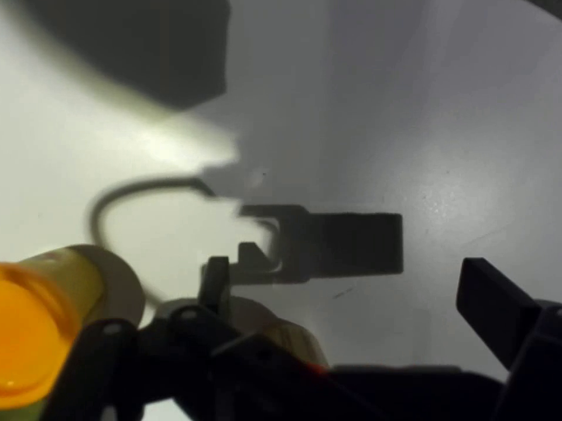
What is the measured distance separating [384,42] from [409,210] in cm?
7.5

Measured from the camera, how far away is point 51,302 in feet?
0.49

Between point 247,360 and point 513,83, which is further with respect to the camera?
point 513,83

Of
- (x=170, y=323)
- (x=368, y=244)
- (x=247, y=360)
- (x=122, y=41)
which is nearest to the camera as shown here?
(x=247, y=360)

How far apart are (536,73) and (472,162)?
45 millimetres

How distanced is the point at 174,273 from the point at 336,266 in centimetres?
7.7

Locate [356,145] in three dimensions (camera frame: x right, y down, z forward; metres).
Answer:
(0.034, -0.029, 0.194)

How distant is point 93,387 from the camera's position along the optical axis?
8.6 centimetres

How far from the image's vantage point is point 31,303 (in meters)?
0.15

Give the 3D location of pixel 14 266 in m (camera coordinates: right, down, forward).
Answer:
(-0.095, 0.020, 0.150)

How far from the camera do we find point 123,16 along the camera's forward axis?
7.03 inches

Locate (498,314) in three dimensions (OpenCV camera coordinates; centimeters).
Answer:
(6.8, 3.2, 13.6)

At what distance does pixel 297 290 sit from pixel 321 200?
0.04 m

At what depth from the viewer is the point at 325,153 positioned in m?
0.19

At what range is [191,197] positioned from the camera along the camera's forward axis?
0.20 metres

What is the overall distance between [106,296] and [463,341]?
0.17 metres

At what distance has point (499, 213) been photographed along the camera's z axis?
203mm

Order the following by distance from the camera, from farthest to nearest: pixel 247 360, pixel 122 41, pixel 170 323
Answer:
pixel 122 41 > pixel 170 323 > pixel 247 360

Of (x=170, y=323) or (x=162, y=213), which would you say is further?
(x=162, y=213)

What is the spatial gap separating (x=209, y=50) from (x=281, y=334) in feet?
0.43

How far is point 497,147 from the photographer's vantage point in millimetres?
197

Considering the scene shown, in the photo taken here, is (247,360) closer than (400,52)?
Yes

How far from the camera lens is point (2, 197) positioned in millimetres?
190
